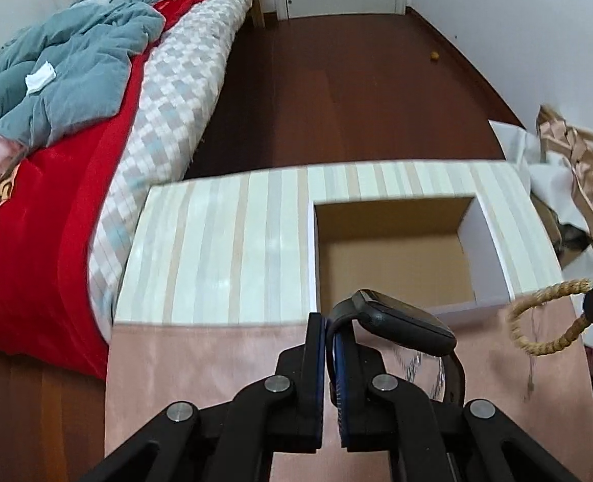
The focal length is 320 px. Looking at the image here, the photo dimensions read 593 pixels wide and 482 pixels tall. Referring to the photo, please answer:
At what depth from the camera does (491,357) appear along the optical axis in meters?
0.265

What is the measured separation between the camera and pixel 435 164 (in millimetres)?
405

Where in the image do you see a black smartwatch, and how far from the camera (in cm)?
(401, 327), 9.0 cm

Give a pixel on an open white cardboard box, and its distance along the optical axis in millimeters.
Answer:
[396,245], 345 millimeters

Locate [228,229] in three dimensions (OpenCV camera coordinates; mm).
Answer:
(-86, -15, 386)

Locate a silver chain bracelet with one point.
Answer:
[417,363]

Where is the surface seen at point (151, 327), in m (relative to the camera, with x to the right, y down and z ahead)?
(-0.171, 0.100, 0.329)

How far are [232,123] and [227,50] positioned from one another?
0.447 m

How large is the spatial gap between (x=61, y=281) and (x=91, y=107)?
0.356m

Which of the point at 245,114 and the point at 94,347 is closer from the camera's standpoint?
the point at 94,347

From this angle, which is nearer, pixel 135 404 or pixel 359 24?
pixel 135 404

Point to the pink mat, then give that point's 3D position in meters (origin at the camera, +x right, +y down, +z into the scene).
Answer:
(201, 383), at (-0.101, 0.147, 0.292)

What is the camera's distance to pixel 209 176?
1.066 meters

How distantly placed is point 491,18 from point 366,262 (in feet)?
4.537

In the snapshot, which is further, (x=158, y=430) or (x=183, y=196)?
(x=183, y=196)

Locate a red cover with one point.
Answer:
(17,209)

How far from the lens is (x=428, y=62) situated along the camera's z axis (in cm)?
137.0

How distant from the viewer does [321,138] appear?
110.6cm

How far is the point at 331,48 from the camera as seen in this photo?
1.511 m

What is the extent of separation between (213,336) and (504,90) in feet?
4.646

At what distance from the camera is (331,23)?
1739 mm

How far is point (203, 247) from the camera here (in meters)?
0.377
